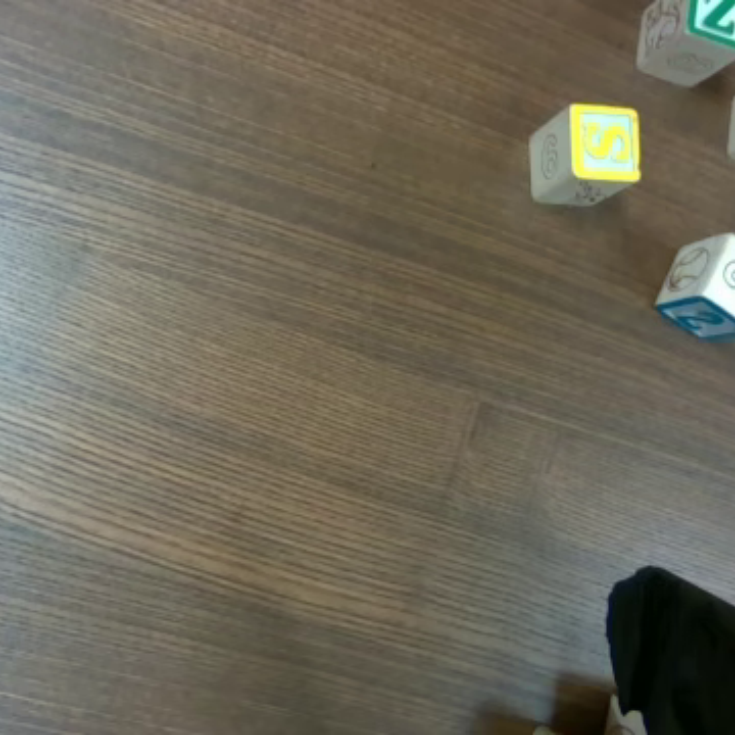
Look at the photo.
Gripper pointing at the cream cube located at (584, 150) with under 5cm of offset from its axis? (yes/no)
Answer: no
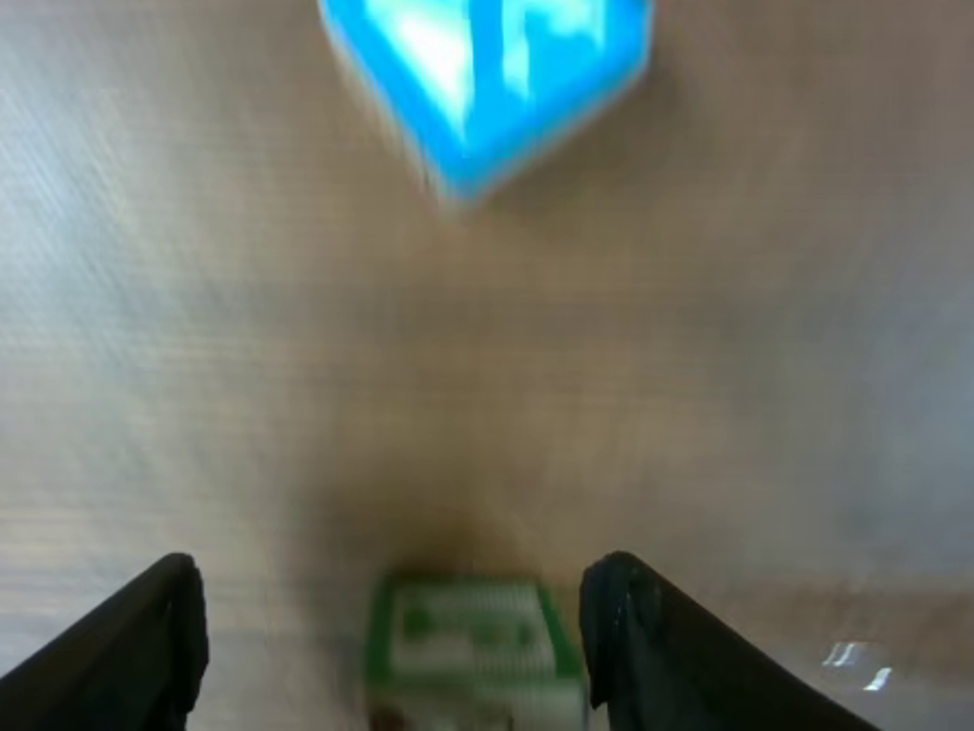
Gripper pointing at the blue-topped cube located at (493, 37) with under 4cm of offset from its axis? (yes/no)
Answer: no
